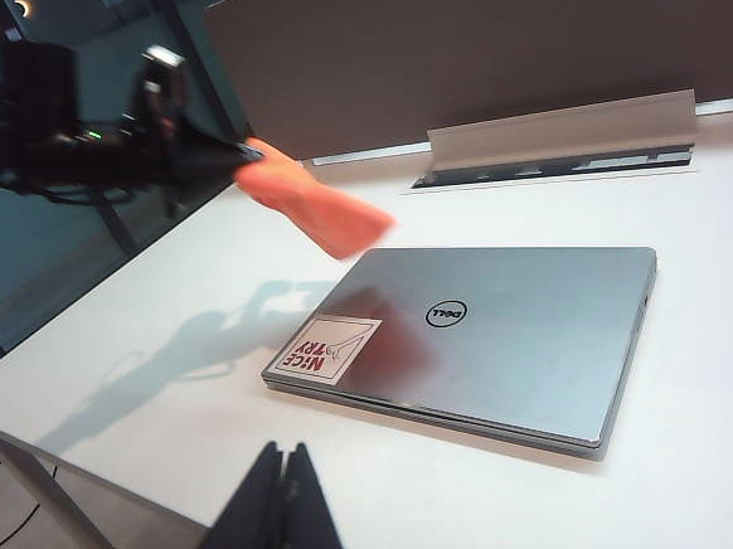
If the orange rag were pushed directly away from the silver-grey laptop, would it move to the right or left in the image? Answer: left
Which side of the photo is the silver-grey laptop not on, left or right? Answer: left
